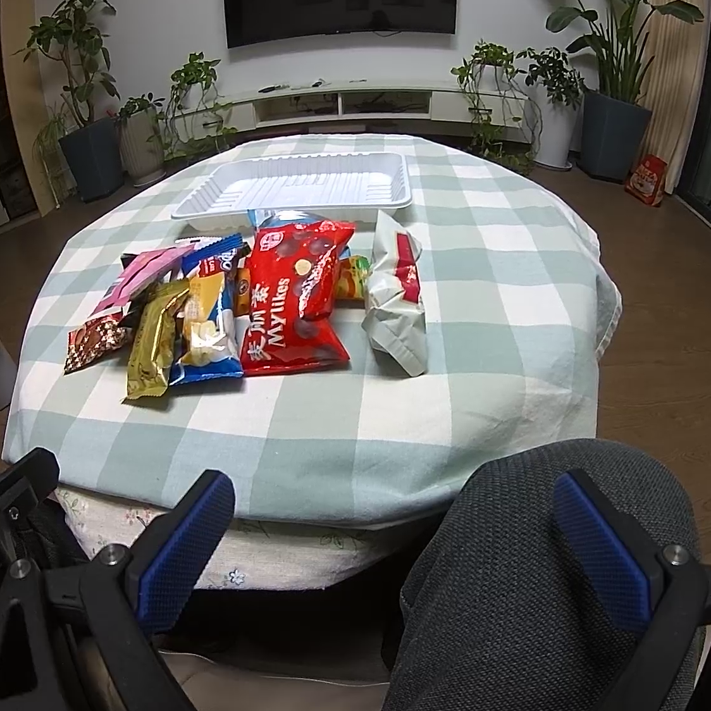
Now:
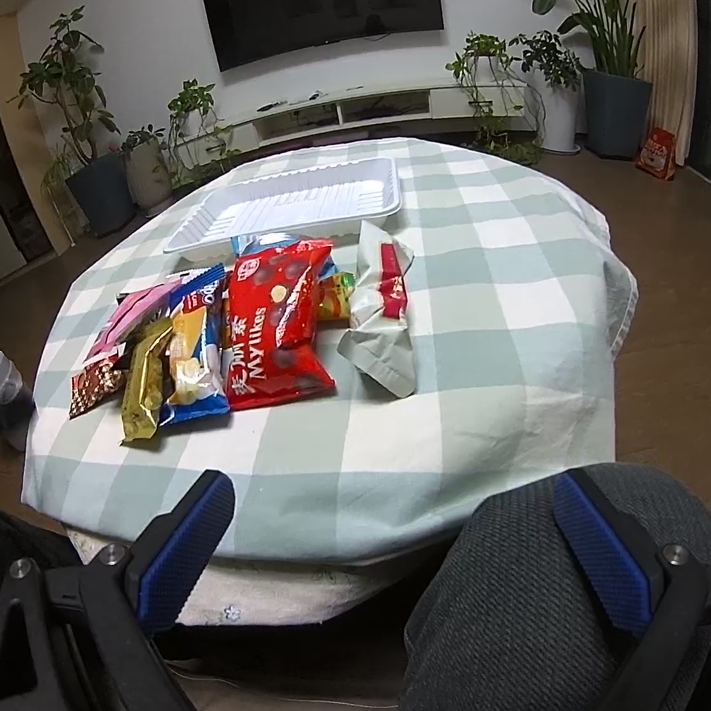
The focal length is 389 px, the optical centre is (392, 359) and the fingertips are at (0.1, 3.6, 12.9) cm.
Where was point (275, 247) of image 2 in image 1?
[296, 223]
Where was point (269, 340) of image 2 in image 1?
[291, 310]
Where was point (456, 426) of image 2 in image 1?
[463, 406]
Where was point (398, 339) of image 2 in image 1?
[416, 321]
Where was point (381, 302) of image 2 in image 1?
[400, 286]
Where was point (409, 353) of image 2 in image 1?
[423, 336]
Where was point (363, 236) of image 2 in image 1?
[380, 225]
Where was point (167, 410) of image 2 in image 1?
[178, 370]
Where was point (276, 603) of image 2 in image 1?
[281, 568]
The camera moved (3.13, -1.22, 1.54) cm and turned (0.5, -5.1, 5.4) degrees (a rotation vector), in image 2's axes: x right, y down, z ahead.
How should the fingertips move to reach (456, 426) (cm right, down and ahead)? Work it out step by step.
Same point in image 1: (463, 406)
Lens distortion: small
With the camera's turn undone = (463, 406) rotated by (-0.5, 5.1, -5.4) degrees = (504, 402)
Disparity in x = 504 − 456 = 48 px
Pixels from centre = 504 − 392 = 112 px
Depth = (focal length × move right − pixels from centre × move ahead) ÷ disparity = (389 × 3.13 − 112 × 1.54) ÷ 48 = (1217.57 − 172.48) ÷ 48 = 1045.09 ÷ 48 = 21.8 cm
Right of the camera = (x − centre x) × depth ÷ focal length = (456 − 392) × 21.8 ÷ 389 = 3.6 cm
Down from the camera = (y − centre y) × depth ÷ focal length = (426 − 359) × 21.8 ÷ 389 = 3.8 cm
From the fingertips = (right, down, depth) − fingertips = (3.6, 3.8, 21.8) − (0.1, 3.6, 12.9) = (3.5, 0.2, 8.9) cm
If I closed now, would that point be between the fingertips? no
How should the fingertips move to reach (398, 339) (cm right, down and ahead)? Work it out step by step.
Same point in image 1: (416, 321)
Lens distortion: small
With the camera's turn undone = (416, 321) rotated by (-0.5, 5.1, -5.4) degrees = (447, 320)
Disparity in x = 447 − 398 = 49 px
Pixels from centre = 447 − 392 = 55 px
Depth = (focal length × move right − pixels from centre × move ahead) ÷ disparity = (389 × 3.13 − 55 × 1.54) ÷ 49 = (1217.57 − 84.7) ÷ 49 = 1132.87 ÷ 49 = 23.1 cm
Right of the camera = (x − centre x) × depth ÷ focal length = (398 − 392) × 23.1 ÷ 389 = 0.4 cm
Down from the camera = (y − centre y) × depth ÷ focal length = (339 − 359) × 23.1 ÷ 389 = -1.2 cm
From the fingertips = (right, down, depth) − fingertips = (0.4, -1.2, 23.1) − (0.1, 3.6, 12.9) = (0.3, -4.8, 10.2) cm
If I closed now, would that point be between the fingertips? no
